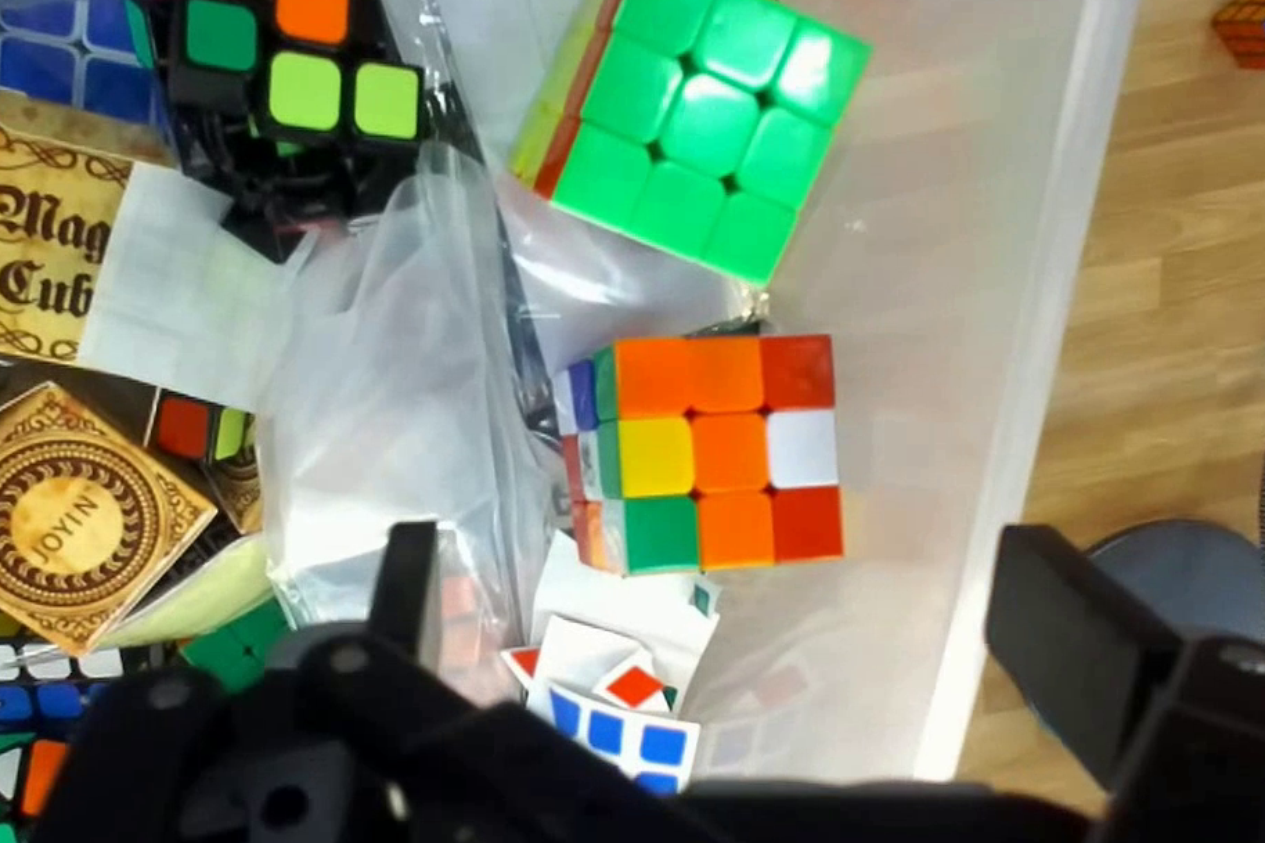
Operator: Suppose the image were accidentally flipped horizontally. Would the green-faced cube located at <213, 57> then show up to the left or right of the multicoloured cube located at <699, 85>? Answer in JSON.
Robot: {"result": "right"}
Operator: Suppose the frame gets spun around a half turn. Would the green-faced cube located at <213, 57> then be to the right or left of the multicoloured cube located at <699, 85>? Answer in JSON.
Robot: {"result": "right"}
